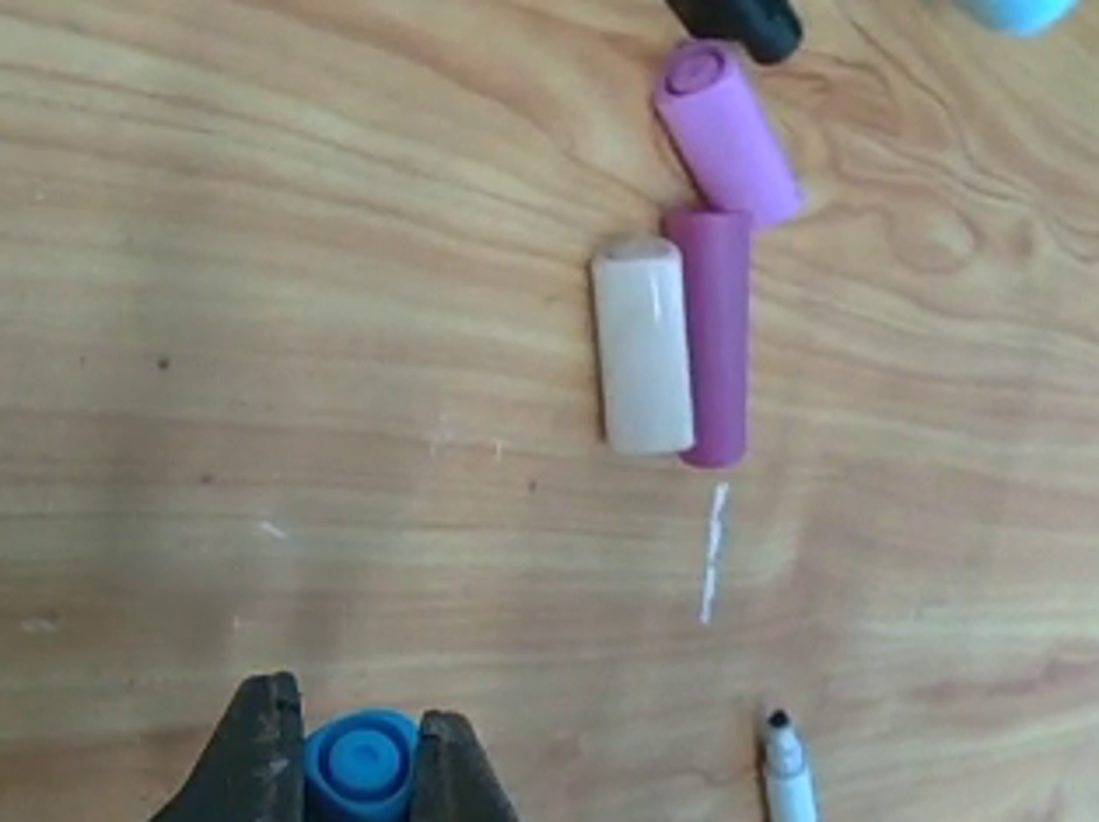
Operator: Whats the length of the pink cap at column 708, row 106
Use millimetres.
Robot: About 30mm.
Operator: Could you tell me the width of the pink cap at column 708, row 106? Use millimetres.
Robot: About 13mm across.
Operator: How far off is the pink cap at column 708, row 106 from whoever took this picture? Use millimetres.
Robot: That's 191mm.
Operator: I need the actual distance from the pink cap at column 708, row 106 to the blue cap at column 358, row 753, not the on-screen one. Use millimetres.
Robot: Roughly 114mm.
Operator: Range to the blue cap at column 358, row 753? Use millimetres.
Robot: Estimated at 129mm.
